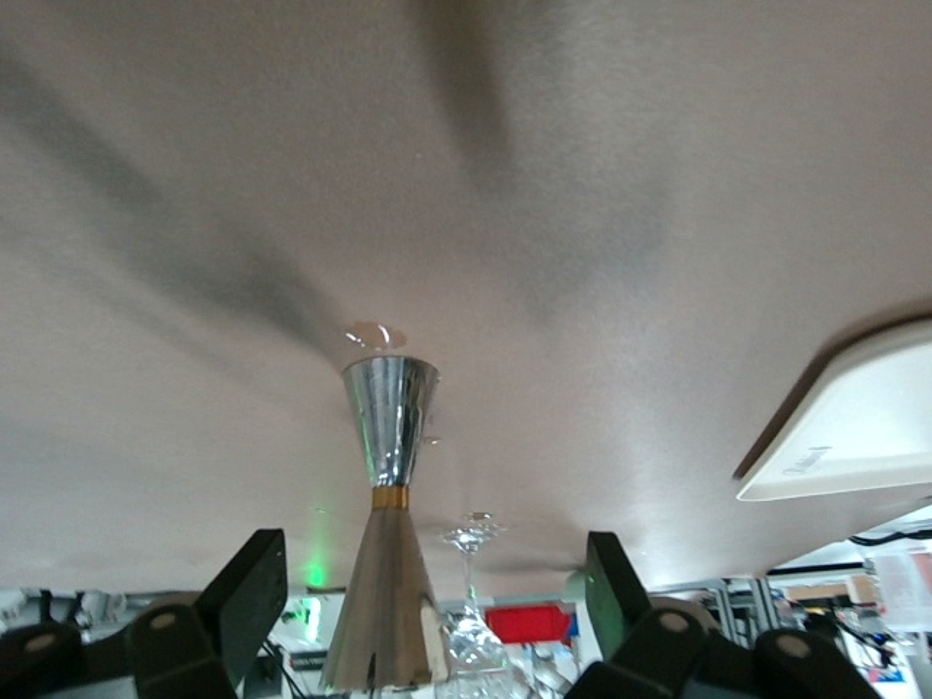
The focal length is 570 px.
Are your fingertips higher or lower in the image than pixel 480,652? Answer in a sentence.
The fingertips are higher in the image.

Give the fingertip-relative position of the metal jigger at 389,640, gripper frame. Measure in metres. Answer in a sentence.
Relative to the gripper's fingertips, the metal jigger at 389,640 is positioned 0.015 metres left, 0.028 metres down and 0.010 metres forward.

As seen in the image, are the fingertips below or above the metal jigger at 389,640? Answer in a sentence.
In the image, the fingertips are above the metal jigger at 389,640.

